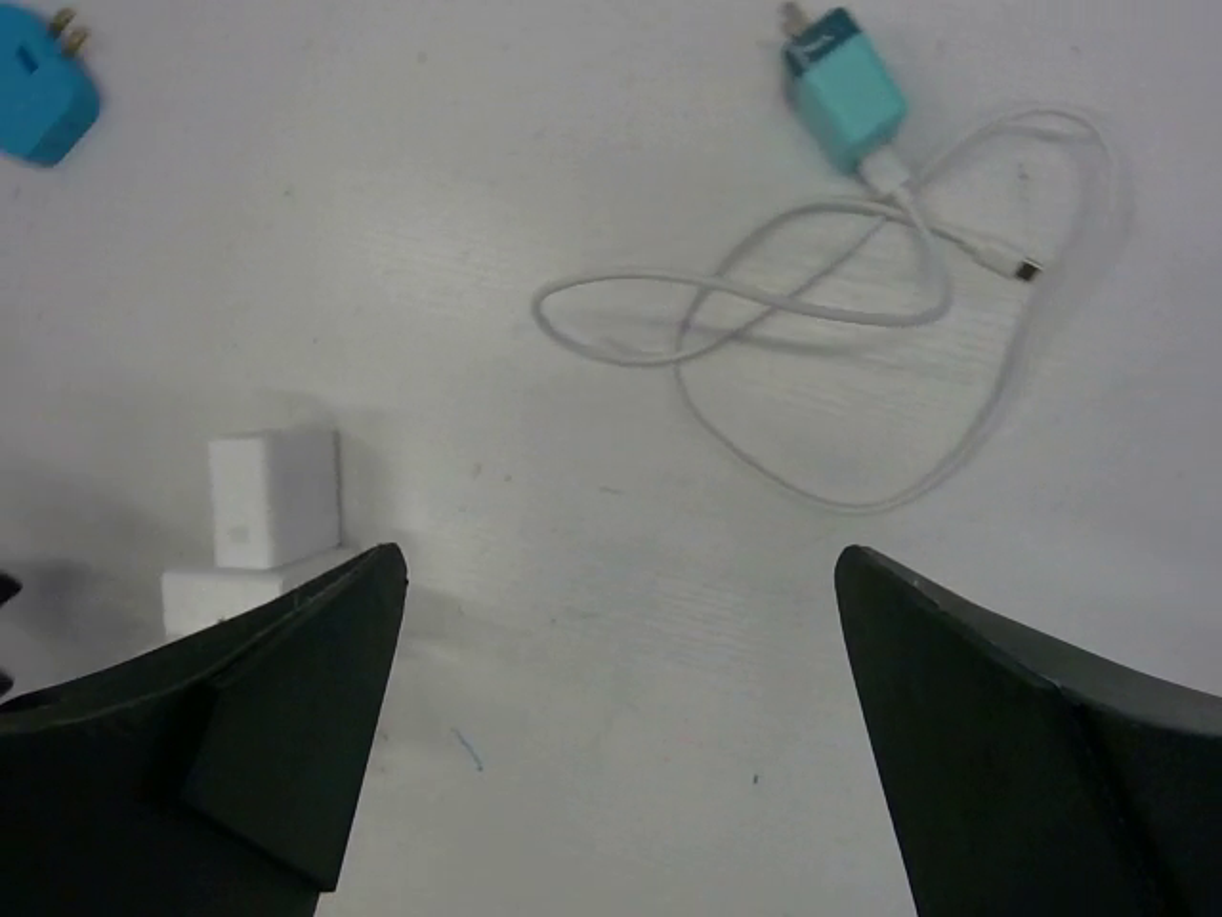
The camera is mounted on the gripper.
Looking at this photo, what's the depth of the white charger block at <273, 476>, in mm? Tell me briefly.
The z-distance from the camera to the white charger block at <273, 476> is 313mm.
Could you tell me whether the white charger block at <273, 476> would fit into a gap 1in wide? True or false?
False.
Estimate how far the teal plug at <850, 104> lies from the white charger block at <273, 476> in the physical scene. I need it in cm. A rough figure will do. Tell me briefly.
distance from the white charger block at <273, 476> to the teal plug at <850, 104> is roughly 27cm
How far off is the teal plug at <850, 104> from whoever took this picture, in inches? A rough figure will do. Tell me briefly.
Relative to the camera, the teal plug at <850, 104> sits at a depth of 10in.
